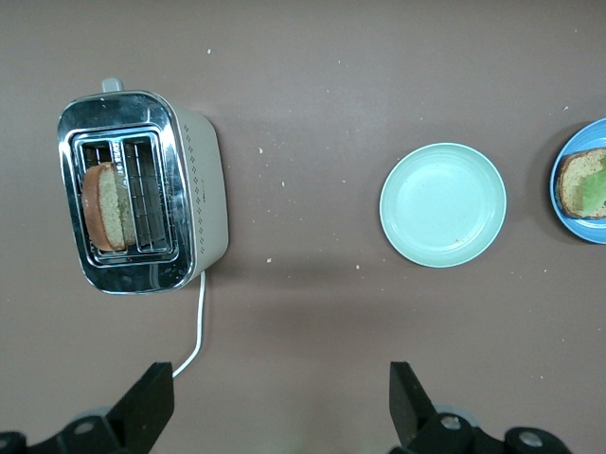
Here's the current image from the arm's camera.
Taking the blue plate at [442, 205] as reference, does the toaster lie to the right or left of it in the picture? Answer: left
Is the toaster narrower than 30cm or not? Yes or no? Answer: yes
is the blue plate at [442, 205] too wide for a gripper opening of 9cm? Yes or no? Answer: yes
